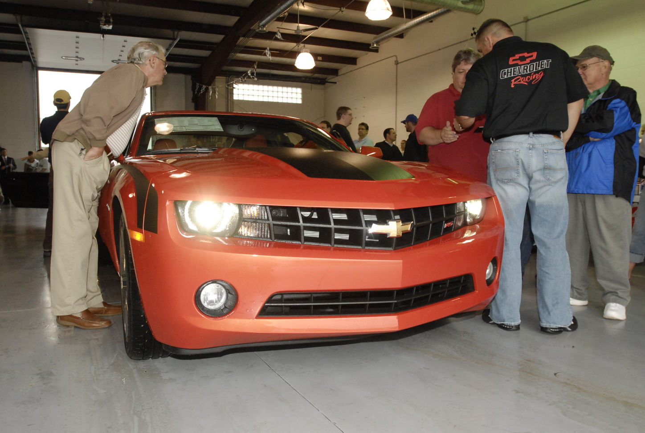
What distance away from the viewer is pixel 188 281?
1581 millimetres

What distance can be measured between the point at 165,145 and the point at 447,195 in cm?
158

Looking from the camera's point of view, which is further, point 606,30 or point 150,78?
point 606,30

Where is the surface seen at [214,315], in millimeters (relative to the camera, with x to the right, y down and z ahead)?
(-366, 333, 1634)

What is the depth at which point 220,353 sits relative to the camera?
1.93 m

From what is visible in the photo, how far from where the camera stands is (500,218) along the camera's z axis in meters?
2.19

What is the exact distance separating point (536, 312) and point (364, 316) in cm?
151

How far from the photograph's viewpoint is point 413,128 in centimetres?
624

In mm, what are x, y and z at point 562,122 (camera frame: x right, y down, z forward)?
(1115, -437, 2246)

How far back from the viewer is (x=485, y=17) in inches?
409

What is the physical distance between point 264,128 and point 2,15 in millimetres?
12492

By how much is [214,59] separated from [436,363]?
13700mm

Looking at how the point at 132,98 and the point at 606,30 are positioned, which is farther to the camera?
the point at 606,30

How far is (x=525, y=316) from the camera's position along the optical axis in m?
2.71

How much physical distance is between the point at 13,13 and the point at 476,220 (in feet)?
40.7

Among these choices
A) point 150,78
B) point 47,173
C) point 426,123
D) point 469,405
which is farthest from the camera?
point 47,173

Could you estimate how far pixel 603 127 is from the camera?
2.64 m

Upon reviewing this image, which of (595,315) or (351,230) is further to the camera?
(595,315)

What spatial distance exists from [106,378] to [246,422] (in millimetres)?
668

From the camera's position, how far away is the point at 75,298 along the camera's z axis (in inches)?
95.8

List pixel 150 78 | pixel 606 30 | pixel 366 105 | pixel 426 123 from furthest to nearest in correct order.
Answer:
pixel 366 105, pixel 606 30, pixel 426 123, pixel 150 78

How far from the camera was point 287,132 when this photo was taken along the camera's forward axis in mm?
3039

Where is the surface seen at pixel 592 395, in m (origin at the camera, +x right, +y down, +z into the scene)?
(0.95, 0.63, 1.70)
